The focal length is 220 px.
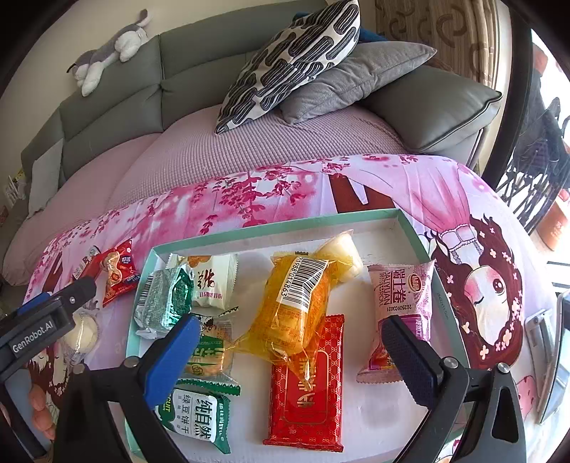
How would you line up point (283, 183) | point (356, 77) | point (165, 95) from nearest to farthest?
point (283, 183) < point (356, 77) < point (165, 95)

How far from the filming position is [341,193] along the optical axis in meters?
0.28

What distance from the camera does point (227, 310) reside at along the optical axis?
19.0 centimetres

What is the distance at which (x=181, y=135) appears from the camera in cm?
49.3

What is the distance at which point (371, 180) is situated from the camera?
286mm

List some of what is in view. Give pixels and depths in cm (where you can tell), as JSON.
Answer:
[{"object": "orange packet", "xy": [296, 313], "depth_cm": 13.9}, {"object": "red packet", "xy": [314, 402], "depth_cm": 13.3}, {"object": "shallow teal-rimmed tray", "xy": [285, 220]}, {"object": "plush toy", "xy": [110, 46]}, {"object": "pink Swiss roll pack", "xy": [406, 296], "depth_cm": 14.6}]

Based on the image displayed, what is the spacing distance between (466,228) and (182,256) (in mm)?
361

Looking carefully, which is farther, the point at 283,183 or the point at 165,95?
the point at 165,95

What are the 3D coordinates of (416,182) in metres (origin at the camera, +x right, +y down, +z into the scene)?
(0.193, -0.105, 0.280)

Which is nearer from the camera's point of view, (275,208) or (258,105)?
(275,208)

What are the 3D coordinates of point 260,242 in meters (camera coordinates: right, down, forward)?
(-0.031, -0.009, 0.234)

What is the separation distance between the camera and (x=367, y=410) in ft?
0.43

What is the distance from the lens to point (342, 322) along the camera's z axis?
0.17 m

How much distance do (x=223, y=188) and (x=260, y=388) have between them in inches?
10.64

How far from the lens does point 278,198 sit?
283 mm

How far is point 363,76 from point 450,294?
445 mm

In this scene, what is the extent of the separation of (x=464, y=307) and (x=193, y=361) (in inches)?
10.19

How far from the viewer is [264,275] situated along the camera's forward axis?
0.22 metres
